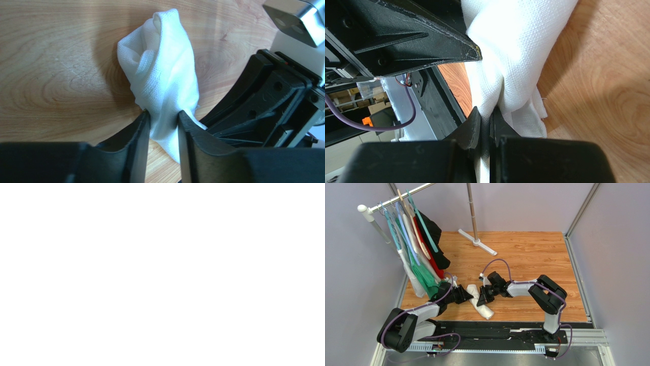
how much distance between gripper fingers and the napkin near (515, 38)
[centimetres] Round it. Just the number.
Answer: 8
